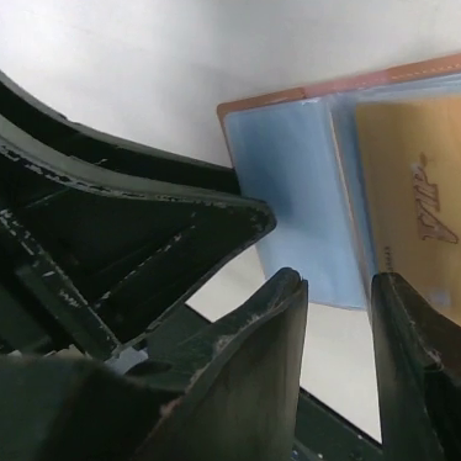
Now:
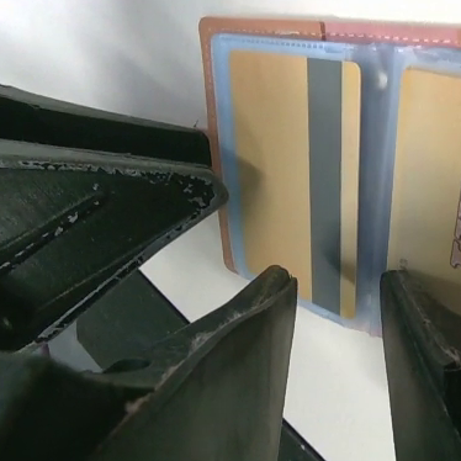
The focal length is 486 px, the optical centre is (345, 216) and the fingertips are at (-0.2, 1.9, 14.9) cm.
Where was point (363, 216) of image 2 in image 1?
[354, 219]
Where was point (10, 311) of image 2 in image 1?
[122, 308]
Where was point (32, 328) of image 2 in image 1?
[135, 322]
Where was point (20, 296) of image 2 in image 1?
[129, 297]
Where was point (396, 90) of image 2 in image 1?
[354, 121]
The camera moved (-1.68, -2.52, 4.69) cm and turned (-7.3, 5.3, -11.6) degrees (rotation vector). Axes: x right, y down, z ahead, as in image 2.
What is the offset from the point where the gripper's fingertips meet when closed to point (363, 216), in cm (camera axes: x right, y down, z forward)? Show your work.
Match in image 1: (354, 219)
Lens distortion: small
Without the rotation = (354, 219) rotated by (7.3, -5.3, 11.6) degrees = (315, 154)
Parallax in y = 154 - 216 = -62 px
Pixels from centre = 154 - 216 = -62 px
Depth = (focal length × move down - pixels from centre × move ahead) / parallax = (486 × (-2.52) - (-62) × 4.69) / (-62) = (-1224.72 - (-290.78)) / (-62) = -933.94 / (-62) = 15.1 cm
Right of the camera = (x - centre x) × depth / focal length = (363 - 345) × 15.1 / 486 = 0.6 cm
Down from the camera = (y - centre y) × depth / focal length = (216 - 216) × 15.1 / 486 = 0.0 cm
From the fingertips = (right, down, depth) - fingertips = (0.6, 0.0, 15.1) - (-0.2, 1.9, 14.9) = (0.8, -1.9, 0.2) cm
If I closed now, would that point be between the fingertips? maybe
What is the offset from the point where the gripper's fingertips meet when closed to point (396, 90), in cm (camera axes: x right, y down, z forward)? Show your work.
Match in image 1: (354, 121)
Lens distortion: small
Without the rotation = (354, 121) rotated by (7.3, -5.3, 11.6) degrees = (335, 54)
Parallax in x = 335 - 396 = -61 px
Pixels from centre = 335 - 345 = -10 px
Depth = (focal length × move right - pixels from centre × move ahead) / parallax = (486 × (-1.68) - (-10) × 4.69) / (-61) = (-816.48 - (-46.9)) / (-61) = -769.58 / (-61) = 12.6 cm
Right of the camera = (x - centre x) × depth / focal length = (396 - 345) × 12.6 / 486 = 1.3 cm
Down from the camera = (y - centre y) × depth / focal length = (90 - 216) × 12.6 / 486 = -3.3 cm
From the fingertips = (right, down, depth) - fingertips = (1.3, -3.3, 12.6) - (-0.2, 1.9, 14.9) = (1.5, -5.2, -2.3) cm
If I closed now, would that point be between the fingertips? no
